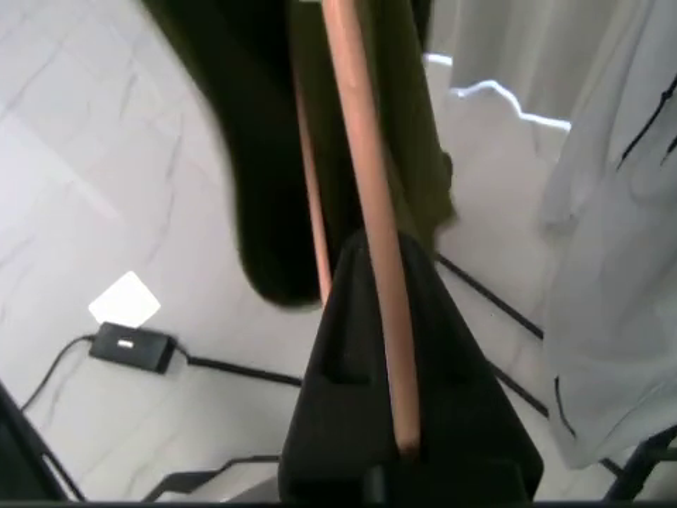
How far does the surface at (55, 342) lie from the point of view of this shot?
Depth: 123.8 centimetres.
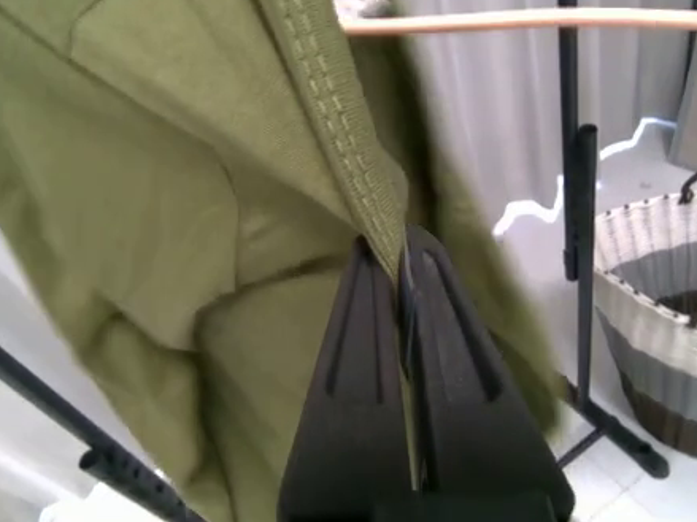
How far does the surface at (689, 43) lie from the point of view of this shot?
Depth: 155.4 centimetres.
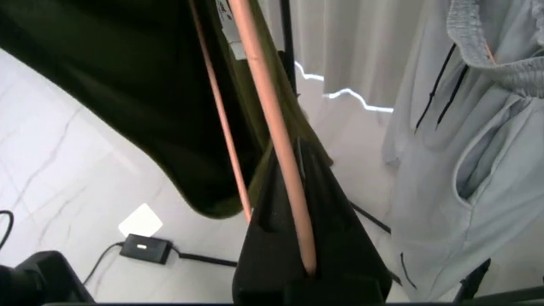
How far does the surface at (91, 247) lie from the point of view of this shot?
Depth: 124.2 centimetres.
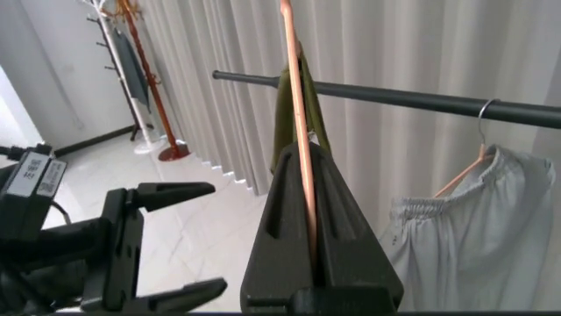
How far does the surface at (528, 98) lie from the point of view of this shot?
Depth: 81.1 centimetres.
